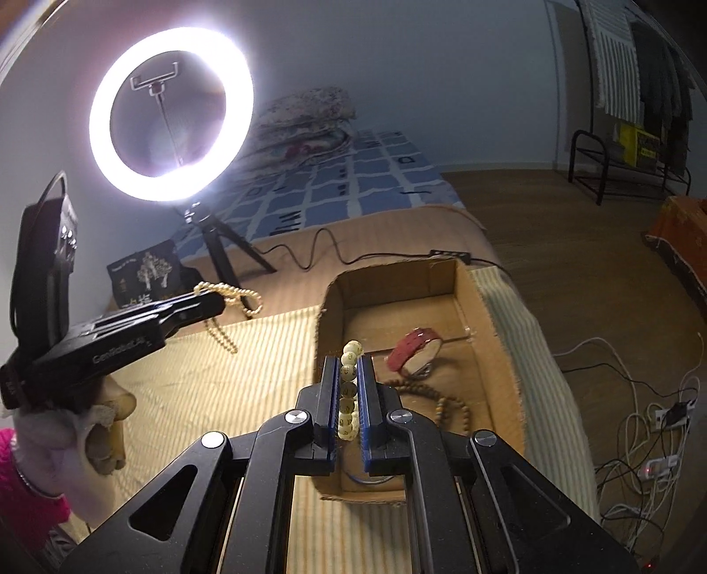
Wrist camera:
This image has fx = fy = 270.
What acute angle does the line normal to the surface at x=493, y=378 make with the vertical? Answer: approximately 81°
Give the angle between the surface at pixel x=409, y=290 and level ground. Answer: approximately 80°
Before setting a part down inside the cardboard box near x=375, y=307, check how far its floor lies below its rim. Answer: approximately 5.7 centimeters
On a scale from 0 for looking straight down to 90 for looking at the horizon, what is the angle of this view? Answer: approximately 50°
